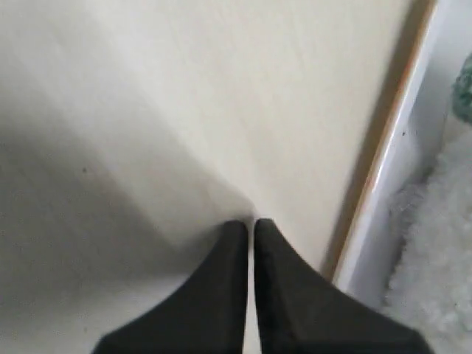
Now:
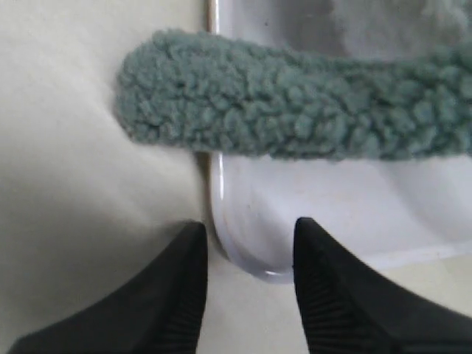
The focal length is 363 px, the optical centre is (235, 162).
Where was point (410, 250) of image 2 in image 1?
out of view
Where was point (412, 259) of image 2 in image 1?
out of view
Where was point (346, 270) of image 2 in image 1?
on the gripper
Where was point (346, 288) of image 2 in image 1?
on the gripper
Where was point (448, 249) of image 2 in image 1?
out of view
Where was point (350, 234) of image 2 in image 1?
out of view
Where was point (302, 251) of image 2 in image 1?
on the gripper
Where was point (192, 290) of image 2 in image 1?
on the gripper
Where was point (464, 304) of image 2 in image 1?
out of view
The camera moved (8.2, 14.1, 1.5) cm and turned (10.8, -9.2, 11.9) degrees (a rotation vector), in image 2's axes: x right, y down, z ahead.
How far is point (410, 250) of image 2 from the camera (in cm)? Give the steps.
In image 1: out of view, so can't triangulate
Estimated depth ~ 17.1 cm
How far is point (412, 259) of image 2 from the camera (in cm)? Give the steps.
In image 1: out of view, so can't triangulate
Estimated depth ~ 17.1 cm
